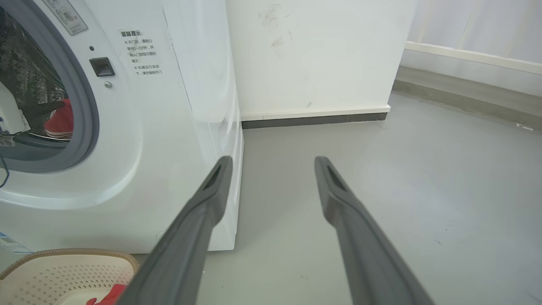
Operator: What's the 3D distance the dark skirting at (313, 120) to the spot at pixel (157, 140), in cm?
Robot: roughly 79.6 cm
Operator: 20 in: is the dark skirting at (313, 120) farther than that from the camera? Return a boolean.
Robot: true
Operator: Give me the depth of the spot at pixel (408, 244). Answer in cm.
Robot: roughly 54.5 cm
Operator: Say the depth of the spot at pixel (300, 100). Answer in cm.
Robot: roughly 93.1 cm
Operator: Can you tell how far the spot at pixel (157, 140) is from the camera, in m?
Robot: roughly 0.303 m
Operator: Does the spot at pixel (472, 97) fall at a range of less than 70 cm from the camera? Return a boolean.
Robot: false
